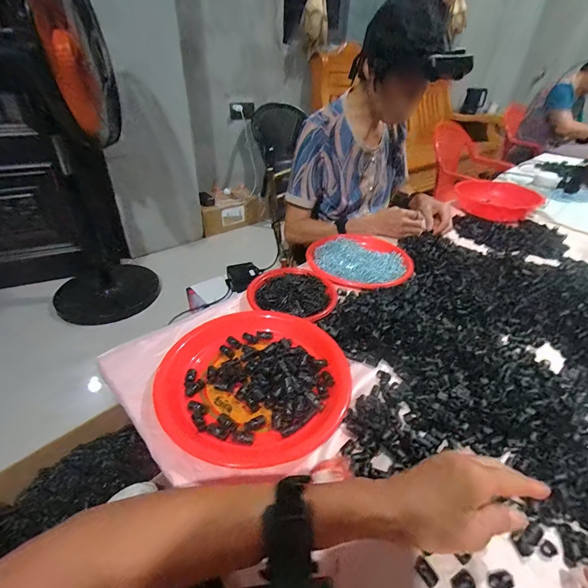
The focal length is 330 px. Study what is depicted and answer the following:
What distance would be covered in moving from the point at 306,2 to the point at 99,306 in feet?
5.725

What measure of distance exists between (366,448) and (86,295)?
4.730 feet

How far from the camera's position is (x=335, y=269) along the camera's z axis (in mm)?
680

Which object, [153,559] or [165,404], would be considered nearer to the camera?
[153,559]

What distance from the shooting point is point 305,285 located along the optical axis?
622mm

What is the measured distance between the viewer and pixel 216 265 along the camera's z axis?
1.902m

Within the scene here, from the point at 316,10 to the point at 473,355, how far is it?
190.4 cm

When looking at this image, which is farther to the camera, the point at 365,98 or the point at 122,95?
the point at 122,95

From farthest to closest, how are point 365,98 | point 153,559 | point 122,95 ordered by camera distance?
1. point 122,95
2. point 365,98
3. point 153,559

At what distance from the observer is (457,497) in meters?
0.260

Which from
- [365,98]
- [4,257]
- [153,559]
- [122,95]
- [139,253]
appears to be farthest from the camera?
[139,253]

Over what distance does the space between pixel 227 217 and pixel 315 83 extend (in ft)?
2.900

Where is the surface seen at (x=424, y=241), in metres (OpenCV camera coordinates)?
(0.313, -0.125, 0.800)

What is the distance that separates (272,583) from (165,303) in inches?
66.36

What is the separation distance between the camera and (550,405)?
43.2 cm

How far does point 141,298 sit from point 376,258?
4.017ft

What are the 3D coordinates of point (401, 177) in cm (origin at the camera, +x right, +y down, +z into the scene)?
(32.2, -35.0, 100.0)

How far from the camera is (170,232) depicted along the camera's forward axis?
1701 mm

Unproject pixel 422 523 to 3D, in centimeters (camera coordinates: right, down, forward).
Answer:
(9.6, 17.2, 25.0)

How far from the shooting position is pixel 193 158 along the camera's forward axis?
62.12 inches

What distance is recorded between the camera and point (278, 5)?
1.616 m

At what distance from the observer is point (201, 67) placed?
5.001ft

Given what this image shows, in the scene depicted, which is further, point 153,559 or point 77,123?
point 77,123
